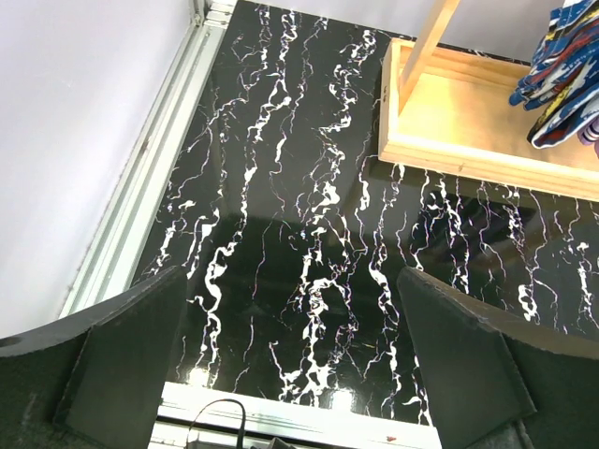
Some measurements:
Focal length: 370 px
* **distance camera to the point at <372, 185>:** 0.566 metres
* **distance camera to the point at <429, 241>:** 0.536 metres
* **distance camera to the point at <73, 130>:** 0.432 metres
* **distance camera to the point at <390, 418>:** 0.427 metres
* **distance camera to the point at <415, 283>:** 0.130 metres
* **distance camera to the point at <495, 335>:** 0.080 metres
